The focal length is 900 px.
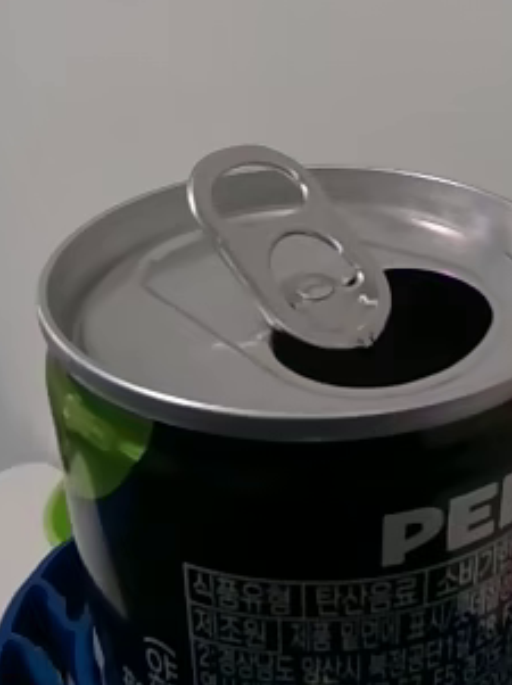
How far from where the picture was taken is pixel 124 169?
27.89 inches

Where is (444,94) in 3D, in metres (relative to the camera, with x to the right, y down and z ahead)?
(0.097, -0.128, 0.447)

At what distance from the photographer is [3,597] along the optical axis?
807 mm

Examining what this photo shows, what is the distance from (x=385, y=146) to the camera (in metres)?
0.491

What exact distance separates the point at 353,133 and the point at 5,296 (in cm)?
58.3

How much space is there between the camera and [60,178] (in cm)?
79.5

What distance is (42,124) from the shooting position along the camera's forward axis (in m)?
0.784

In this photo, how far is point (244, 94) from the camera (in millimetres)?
565

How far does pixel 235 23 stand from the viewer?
0.546 m

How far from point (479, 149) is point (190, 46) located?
9.31 inches

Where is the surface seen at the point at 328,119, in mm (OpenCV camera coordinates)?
(43, -132, 517)

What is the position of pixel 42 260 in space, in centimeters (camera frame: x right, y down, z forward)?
(-20.8, -8.2, 88.7)

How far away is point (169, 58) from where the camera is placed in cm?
61.0

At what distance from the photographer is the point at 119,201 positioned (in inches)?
28.81
